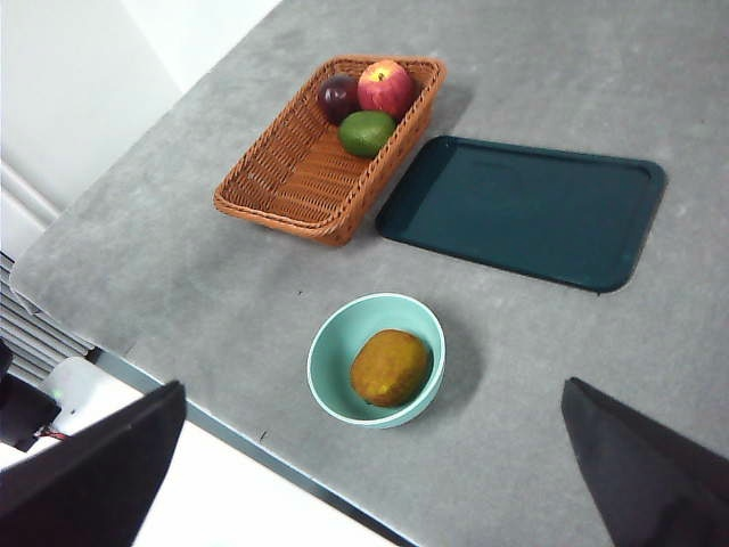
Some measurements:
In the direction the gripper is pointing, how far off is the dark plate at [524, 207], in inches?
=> about 16.4 inches
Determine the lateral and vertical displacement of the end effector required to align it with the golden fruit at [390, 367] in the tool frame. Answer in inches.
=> right: 0.5 inches, then down: 6.1 inches
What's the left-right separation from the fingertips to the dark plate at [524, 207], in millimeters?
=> right: 156 millimeters
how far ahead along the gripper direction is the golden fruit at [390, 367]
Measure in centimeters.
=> about 26.4 centimeters
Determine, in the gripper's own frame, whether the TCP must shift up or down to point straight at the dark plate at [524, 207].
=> down
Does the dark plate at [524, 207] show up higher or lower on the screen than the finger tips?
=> higher
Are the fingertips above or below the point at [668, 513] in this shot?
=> above
